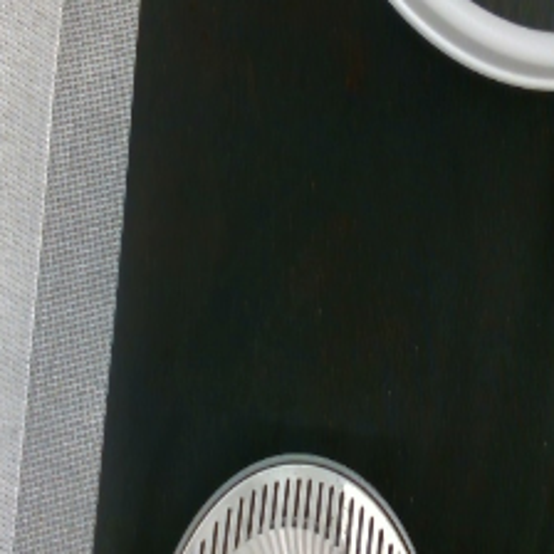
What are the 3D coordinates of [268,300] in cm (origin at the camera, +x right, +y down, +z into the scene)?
(-1.0, 0.9, 34.3)

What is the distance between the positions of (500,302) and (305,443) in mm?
127

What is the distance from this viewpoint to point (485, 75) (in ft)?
1.17

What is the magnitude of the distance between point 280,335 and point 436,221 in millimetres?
102

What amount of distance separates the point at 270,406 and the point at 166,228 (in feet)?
0.29

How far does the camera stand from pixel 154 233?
338mm

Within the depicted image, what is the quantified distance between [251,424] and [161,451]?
4.9 cm

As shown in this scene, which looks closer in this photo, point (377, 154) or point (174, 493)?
point (174, 493)

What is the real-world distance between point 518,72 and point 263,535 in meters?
0.22

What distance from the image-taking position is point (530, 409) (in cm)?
35.5

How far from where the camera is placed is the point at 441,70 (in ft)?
1.18

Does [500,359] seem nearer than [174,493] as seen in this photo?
No

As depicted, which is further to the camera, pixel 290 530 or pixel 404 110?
pixel 404 110

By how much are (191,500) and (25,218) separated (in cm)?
13.6

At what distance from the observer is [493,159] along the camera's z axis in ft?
1.18

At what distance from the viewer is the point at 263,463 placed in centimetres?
31.4

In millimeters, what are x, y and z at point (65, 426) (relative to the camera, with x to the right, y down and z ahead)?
(-118, 53, 329)

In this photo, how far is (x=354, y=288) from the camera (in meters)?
0.35

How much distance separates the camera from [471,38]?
345mm

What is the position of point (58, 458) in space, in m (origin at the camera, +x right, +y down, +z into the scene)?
(-0.122, 0.065, 0.328)

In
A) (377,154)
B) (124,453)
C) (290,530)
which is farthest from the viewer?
(377,154)

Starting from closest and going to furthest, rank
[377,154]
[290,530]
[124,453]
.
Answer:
[290,530] → [124,453] → [377,154]

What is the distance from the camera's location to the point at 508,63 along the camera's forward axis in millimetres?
349
